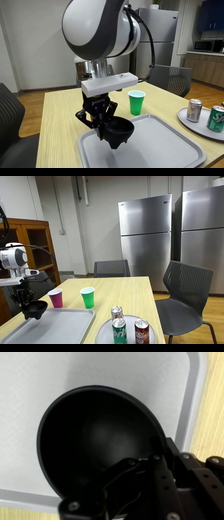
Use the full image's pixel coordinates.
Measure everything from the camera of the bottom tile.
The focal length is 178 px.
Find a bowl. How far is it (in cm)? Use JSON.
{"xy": [100, 430], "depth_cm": 20.7}
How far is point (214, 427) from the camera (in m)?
0.275
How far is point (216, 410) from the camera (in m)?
0.270
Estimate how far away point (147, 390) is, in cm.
26.4
